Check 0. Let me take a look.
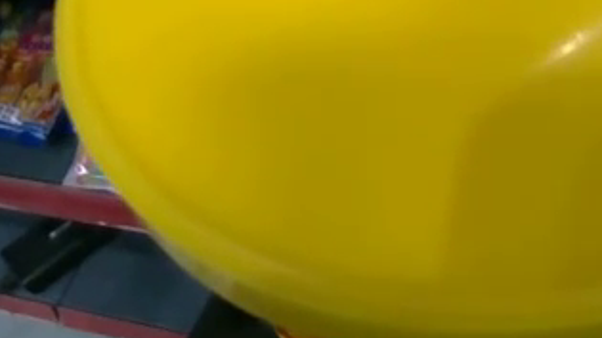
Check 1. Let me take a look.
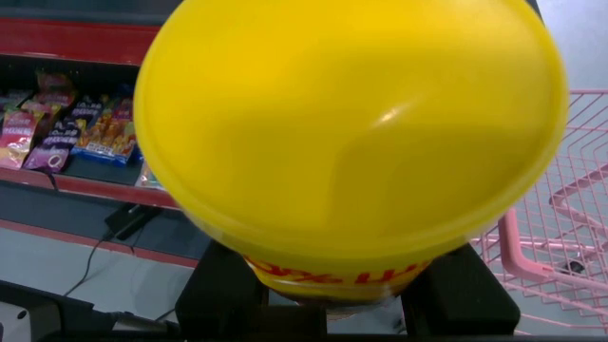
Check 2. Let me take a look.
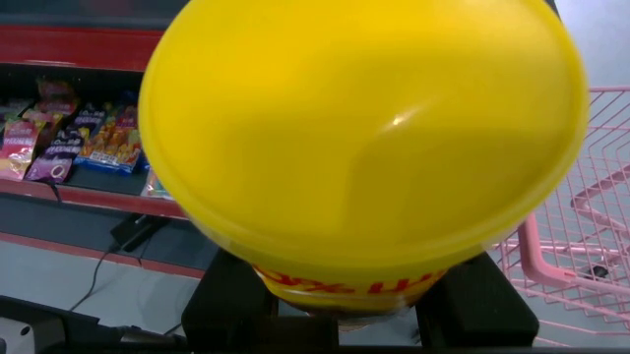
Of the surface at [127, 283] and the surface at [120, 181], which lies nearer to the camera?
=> the surface at [120, 181]
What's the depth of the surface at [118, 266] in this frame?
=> about 115.7cm
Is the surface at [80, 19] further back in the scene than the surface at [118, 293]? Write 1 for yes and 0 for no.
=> 0
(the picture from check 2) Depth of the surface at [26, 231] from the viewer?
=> about 116.0cm
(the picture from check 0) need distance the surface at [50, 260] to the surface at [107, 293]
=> about 11.2cm
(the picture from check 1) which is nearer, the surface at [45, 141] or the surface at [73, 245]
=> the surface at [45, 141]
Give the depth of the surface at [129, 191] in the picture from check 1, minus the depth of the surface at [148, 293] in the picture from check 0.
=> -41.2cm
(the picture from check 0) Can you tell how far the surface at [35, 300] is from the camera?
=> about 116.9cm
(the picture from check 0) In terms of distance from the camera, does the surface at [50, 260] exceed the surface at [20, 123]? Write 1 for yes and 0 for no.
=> 1
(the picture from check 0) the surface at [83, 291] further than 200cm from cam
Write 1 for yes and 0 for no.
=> 0
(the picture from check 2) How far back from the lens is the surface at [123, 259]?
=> about 109.6cm
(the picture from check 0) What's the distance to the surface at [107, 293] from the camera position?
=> about 115.7cm
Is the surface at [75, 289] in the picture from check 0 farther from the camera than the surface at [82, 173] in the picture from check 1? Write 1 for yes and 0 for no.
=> 1
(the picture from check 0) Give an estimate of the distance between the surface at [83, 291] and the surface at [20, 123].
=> about 46.2cm
